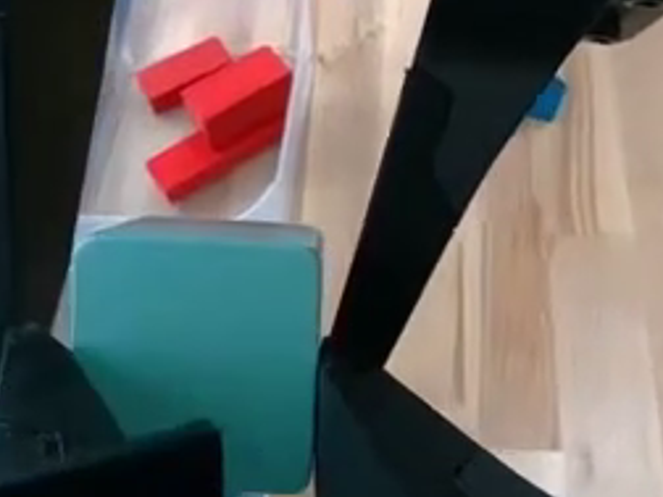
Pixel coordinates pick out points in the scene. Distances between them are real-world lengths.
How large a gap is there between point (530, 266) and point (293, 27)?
23.6 cm

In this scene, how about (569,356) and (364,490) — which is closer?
(364,490)

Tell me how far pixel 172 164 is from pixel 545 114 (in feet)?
0.733

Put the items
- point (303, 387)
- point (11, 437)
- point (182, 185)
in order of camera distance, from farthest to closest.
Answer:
point (182, 185) > point (303, 387) > point (11, 437)

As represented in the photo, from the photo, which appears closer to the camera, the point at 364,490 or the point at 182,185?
the point at 364,490

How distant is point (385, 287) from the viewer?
119 millimetres

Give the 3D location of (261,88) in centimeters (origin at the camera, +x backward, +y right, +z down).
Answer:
(-49.4, -4.2, -9.3)

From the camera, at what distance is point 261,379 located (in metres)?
0.106

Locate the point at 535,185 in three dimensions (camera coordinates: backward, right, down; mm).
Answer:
(-496, 112, -36)

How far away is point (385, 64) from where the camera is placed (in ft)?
1.827

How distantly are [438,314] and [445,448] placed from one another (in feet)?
1.251

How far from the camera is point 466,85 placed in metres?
0.112

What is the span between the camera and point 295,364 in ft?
0.351

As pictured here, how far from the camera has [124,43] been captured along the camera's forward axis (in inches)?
23.42

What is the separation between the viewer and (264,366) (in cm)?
10.6

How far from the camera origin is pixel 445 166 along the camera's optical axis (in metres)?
0.115

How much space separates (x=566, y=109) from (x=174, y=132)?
0.786 feet

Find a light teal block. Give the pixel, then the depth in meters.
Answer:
[198,351], 0.104 meters
